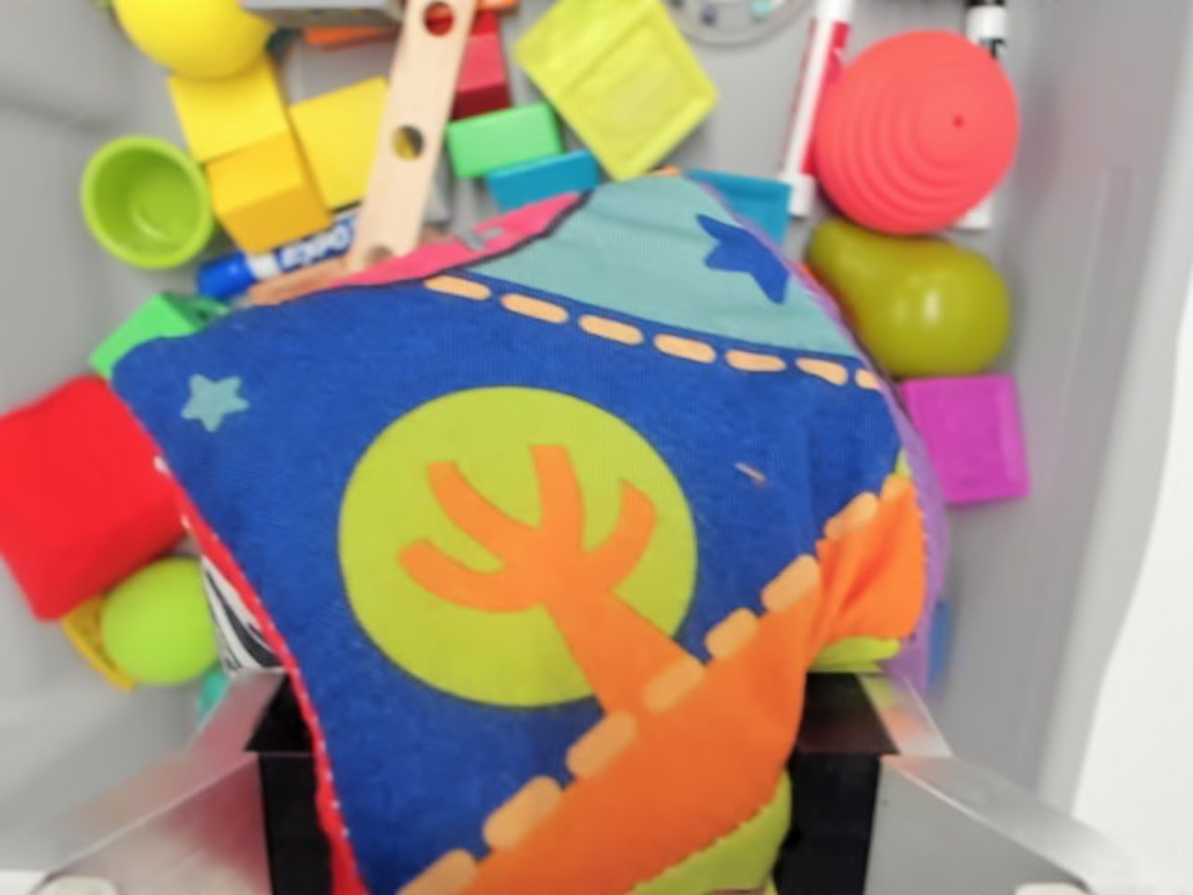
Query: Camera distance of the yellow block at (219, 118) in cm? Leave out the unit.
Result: 41.8
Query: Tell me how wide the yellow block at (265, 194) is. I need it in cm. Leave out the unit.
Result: 4.3
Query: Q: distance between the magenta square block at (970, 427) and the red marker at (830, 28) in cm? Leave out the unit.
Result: 18.6
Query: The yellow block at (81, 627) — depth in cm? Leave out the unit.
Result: 46.0
